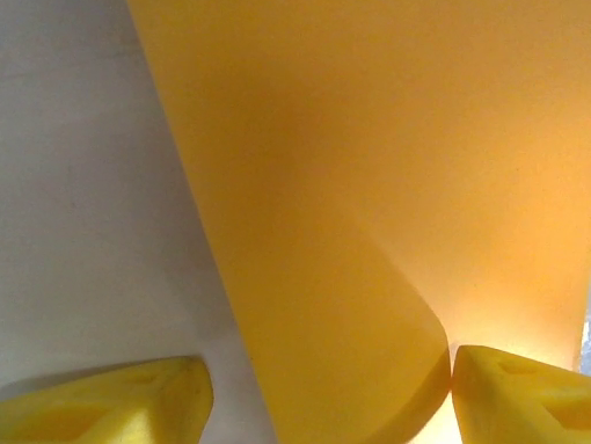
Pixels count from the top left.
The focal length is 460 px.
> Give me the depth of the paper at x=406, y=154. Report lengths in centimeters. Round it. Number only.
9
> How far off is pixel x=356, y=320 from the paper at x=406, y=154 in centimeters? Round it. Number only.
4
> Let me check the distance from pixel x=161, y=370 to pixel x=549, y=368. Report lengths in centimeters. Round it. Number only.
7
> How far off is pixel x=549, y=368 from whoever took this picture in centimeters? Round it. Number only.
8
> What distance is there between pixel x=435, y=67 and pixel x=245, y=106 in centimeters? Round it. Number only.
4
